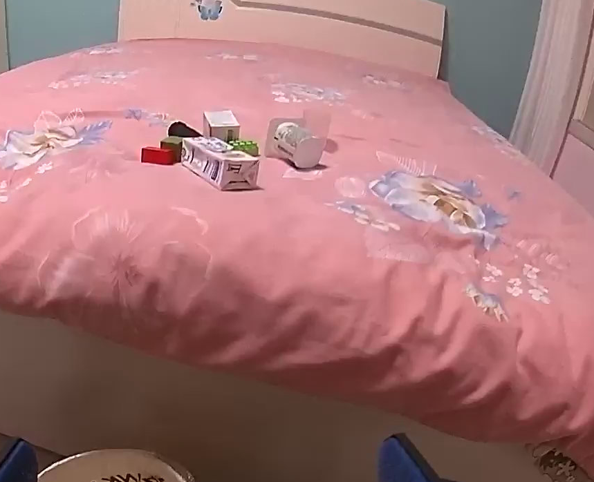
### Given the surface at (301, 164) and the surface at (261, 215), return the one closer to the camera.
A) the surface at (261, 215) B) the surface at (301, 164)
A) the surface at (261, 215)

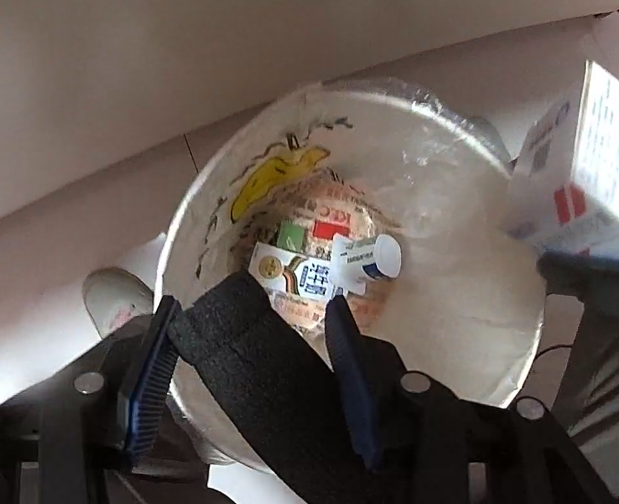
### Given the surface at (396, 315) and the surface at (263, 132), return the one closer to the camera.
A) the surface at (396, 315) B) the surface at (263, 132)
B) the surface at (263, 132)

